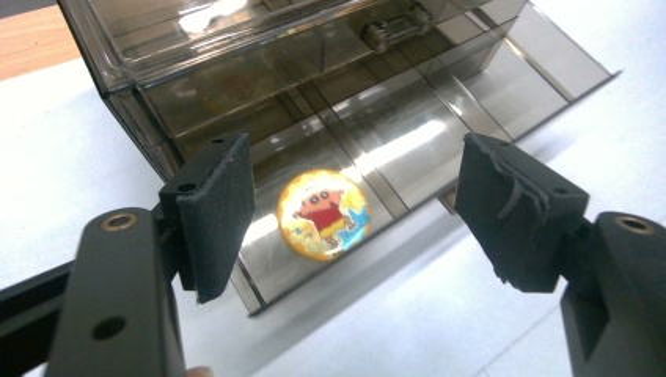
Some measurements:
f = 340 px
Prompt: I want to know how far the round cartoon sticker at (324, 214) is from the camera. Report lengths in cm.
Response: 15.6

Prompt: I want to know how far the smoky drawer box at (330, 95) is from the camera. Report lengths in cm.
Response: 23.7

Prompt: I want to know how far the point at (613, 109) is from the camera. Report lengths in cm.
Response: 25.7

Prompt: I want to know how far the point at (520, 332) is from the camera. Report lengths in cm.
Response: 17.9

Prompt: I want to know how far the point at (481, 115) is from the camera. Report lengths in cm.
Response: 24.4

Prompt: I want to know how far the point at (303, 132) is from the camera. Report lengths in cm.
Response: 22.2

